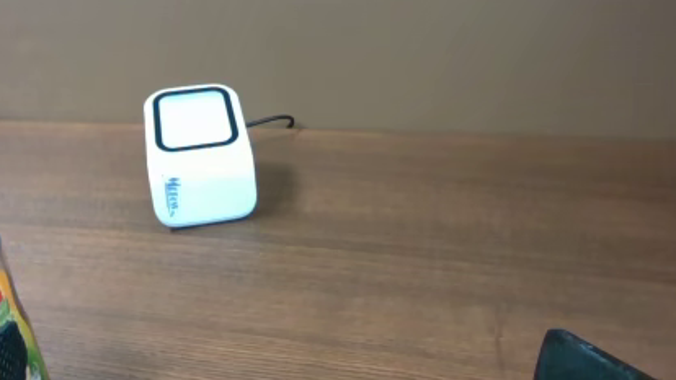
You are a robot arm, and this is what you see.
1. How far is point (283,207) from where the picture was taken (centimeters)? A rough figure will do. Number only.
48
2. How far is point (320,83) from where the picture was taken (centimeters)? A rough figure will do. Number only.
60
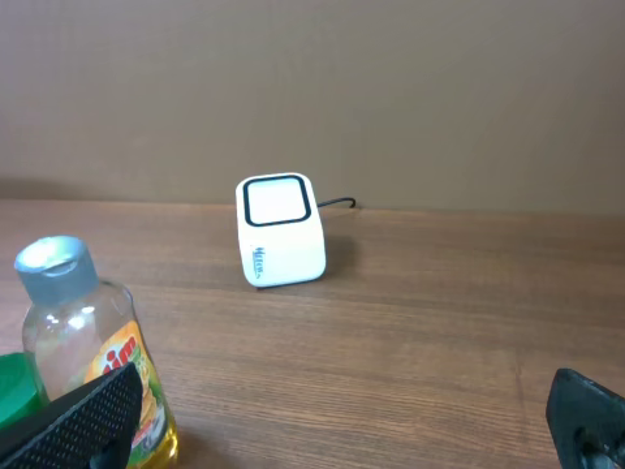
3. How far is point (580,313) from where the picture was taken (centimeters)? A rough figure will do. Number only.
38
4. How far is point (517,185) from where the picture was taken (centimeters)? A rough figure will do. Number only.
56
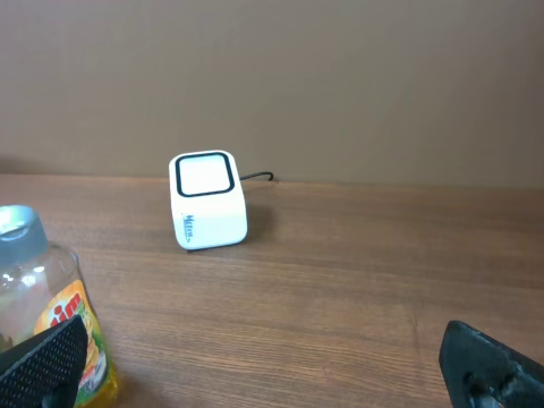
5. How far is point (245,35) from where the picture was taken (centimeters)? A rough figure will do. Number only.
54
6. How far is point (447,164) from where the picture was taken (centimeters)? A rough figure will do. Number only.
58
